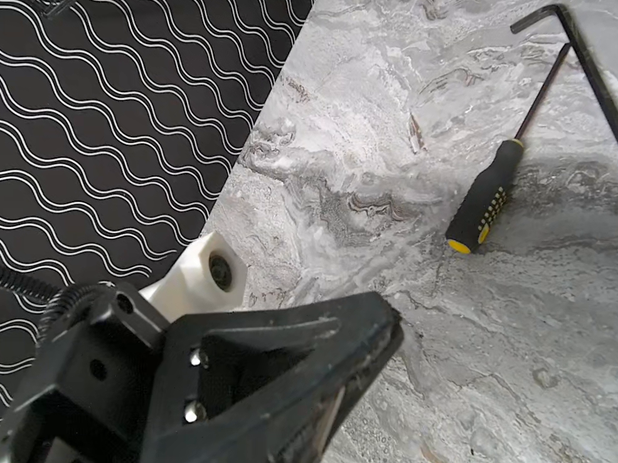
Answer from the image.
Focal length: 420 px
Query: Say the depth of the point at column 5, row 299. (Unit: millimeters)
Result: About 516 mm
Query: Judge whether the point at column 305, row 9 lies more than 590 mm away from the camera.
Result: Yes
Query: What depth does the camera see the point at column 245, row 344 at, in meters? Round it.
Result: About 0.15 m
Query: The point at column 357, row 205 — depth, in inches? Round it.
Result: About 17 in
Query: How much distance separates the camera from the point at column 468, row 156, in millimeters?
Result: About 386 mm
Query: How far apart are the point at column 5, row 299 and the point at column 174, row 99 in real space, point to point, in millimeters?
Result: About 342 mm
